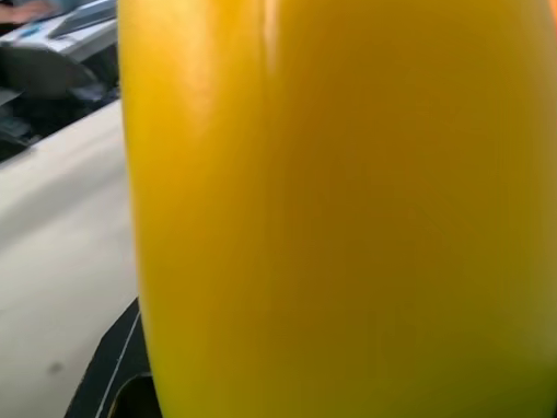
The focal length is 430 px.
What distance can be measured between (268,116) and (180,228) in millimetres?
18

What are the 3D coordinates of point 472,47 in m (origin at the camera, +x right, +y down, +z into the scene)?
(0.022, -0.019, 0.051)

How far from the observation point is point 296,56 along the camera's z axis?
1.88 inches

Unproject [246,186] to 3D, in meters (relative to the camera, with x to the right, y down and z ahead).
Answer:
(-0.004, -0.003, 0.051)

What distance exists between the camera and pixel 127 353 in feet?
0.21

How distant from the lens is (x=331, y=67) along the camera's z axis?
48mm

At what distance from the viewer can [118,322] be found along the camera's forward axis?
7.0cm

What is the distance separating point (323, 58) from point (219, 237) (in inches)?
0.94

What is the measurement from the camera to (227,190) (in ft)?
0.17

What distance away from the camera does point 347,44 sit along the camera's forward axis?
0.05 metres

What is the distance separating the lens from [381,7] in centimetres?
4.8

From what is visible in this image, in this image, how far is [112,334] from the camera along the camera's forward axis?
0.221 ft

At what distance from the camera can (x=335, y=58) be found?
1.89 inches

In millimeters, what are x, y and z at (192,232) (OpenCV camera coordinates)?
(-11, 3, 54)
